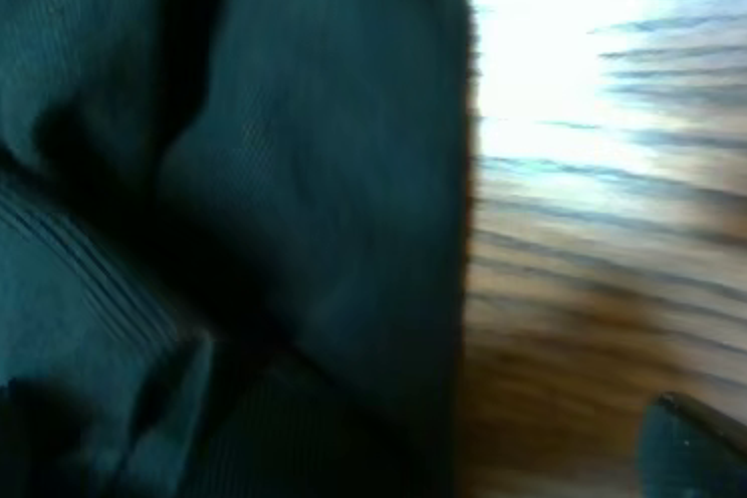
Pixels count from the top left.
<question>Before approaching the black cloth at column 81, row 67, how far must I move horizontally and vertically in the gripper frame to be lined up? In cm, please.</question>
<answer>left: 5.1 cm; up: 3.8 cm</answer>
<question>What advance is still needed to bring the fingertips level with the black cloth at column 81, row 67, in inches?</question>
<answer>2.3 in</answer>
